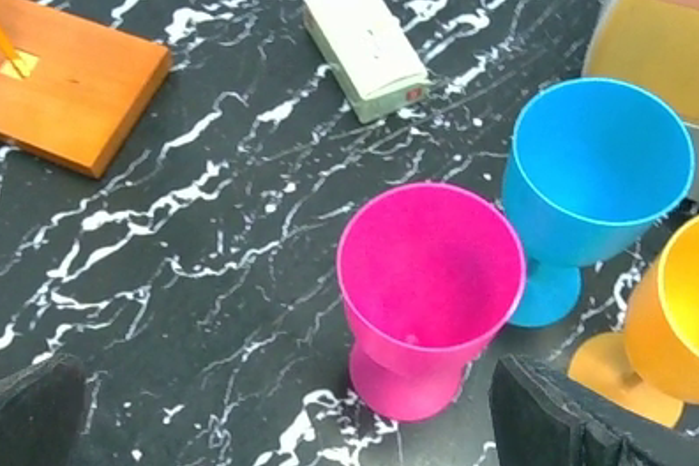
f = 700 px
Of the two upright gridlines in a rule-of-thirds overlay, which one, right or left, is closer to the blue goblet?
Right
Laying a cloth over one half of the frame, left or right, which half leaves the blue goblet uncovered?
Left
